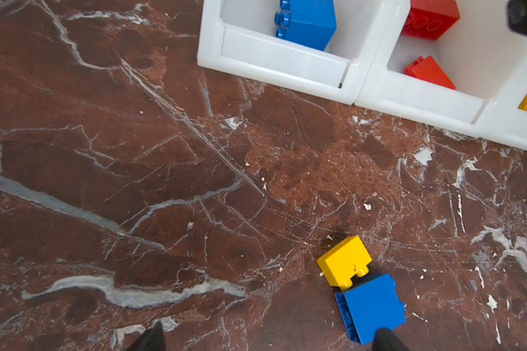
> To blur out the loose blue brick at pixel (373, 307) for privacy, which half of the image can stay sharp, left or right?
Left.
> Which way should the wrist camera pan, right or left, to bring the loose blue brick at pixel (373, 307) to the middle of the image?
Right.
